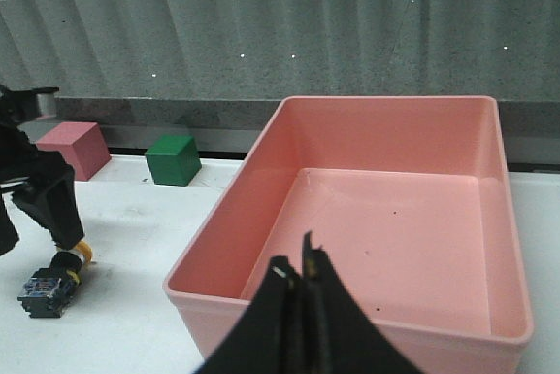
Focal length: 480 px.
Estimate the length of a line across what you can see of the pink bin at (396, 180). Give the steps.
True size ≈ 24.2 cm
Edges: (185, 250), (519, 250)
Size in the image = 519 − 185 = 334 px
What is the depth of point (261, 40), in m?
0.79
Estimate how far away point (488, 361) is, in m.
0.29
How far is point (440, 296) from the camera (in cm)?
42.7
